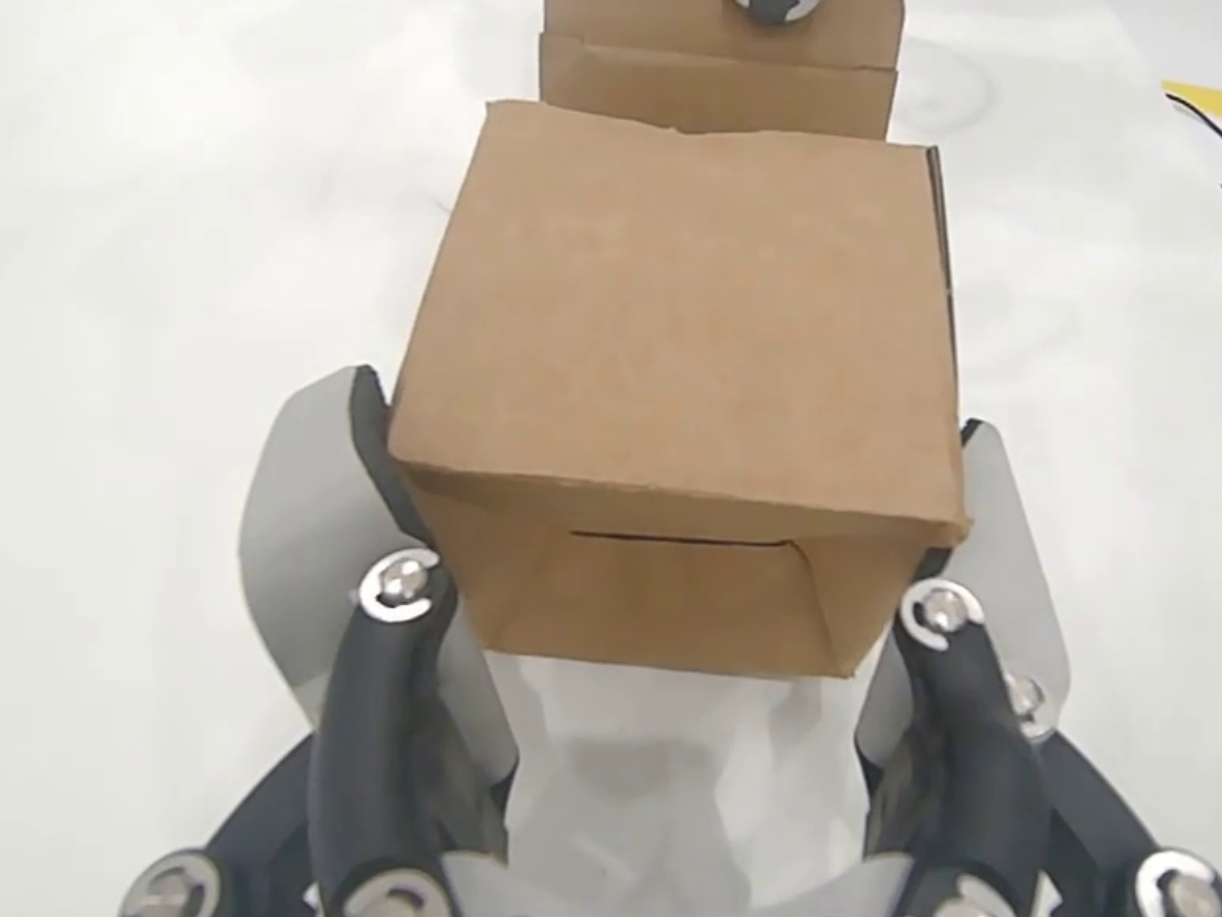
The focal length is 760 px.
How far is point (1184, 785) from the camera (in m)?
0.170
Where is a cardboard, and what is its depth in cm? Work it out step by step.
Pixel: (673, 430)
Edges: (403, 366), (957, 423)
Size in the image = √((957 - 403)² + (423 - 366)²) = 557 px
Physical size ≈ 8.0 cm
Distance from the camera = focal length × physical size / size in the image = 760 × 8.0 / 557 = 10.9 cm
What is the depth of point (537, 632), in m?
0.149
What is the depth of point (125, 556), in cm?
16.3
